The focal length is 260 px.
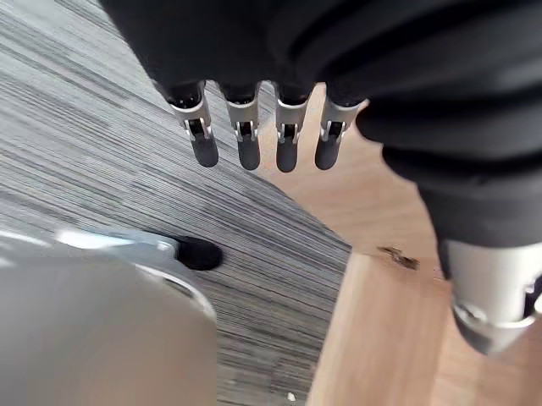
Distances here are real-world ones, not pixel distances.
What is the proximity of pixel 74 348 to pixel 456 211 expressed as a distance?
0.501ft

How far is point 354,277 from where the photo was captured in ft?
2.320

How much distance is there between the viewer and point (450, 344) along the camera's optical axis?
74.7cm

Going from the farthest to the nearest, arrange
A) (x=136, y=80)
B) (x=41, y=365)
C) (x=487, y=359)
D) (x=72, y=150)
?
(x=487, y=359) → (x=136, y=80) → (x=72, y=150) → (x=41, y=365)

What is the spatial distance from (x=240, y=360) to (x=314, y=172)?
464mm

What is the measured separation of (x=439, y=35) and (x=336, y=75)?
19 millimetres

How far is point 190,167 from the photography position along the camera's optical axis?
1.957ft

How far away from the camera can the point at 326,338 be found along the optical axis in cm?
69.5

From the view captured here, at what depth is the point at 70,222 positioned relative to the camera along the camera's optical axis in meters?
0.499

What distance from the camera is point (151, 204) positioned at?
0.558 meters

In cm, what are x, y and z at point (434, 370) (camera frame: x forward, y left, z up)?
(74.8, -45.0, -46.3)

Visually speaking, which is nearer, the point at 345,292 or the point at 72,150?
the point at 72,150

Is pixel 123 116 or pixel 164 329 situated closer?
pixel 164 329

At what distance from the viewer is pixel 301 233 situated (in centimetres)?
69.8

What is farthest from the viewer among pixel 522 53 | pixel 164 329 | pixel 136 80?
pixel 136 80

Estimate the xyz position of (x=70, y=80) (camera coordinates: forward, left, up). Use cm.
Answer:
(52.1, 42.3, 26.5)

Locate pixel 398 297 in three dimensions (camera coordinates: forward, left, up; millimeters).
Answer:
(719, -331, -240)

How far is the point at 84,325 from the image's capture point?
0.414ft

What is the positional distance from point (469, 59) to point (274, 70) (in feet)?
0.134

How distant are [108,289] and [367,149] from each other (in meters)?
0.326

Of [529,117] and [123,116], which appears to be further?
[123,116]

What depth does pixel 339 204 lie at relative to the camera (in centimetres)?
53.4

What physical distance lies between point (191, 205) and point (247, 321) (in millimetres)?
305
